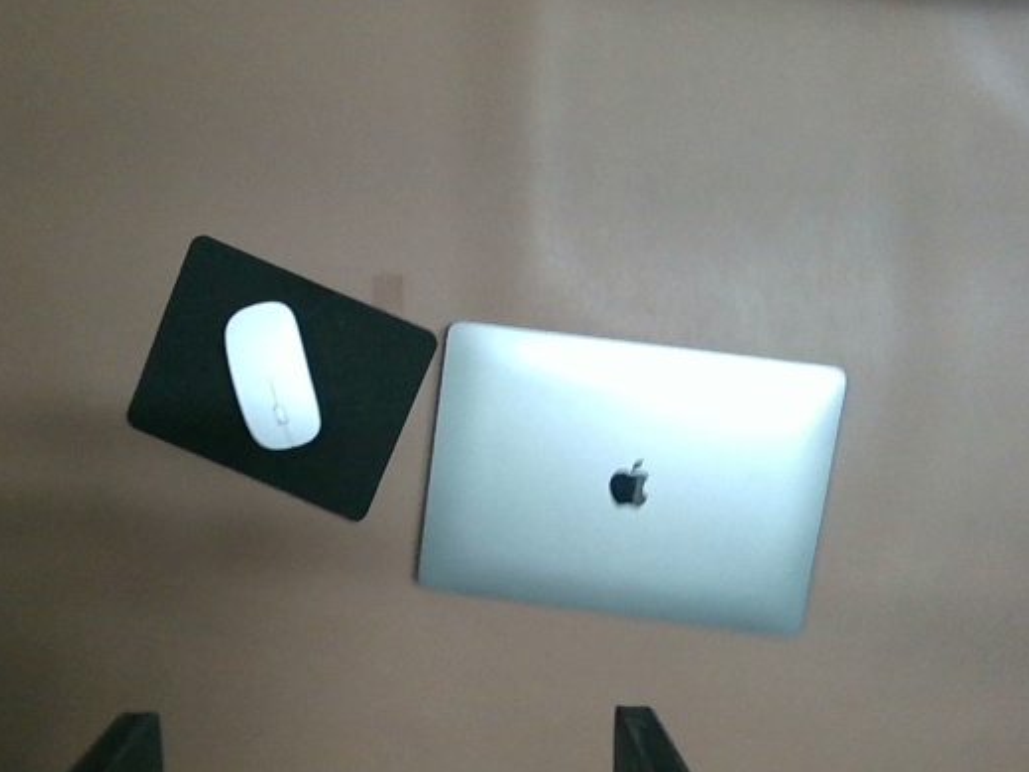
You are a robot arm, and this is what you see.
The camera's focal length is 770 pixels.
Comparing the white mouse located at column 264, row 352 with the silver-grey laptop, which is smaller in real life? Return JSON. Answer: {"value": "white mouse"}
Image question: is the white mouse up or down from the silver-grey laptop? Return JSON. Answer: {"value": "up"}
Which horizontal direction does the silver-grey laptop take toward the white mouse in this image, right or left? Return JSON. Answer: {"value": "left"}
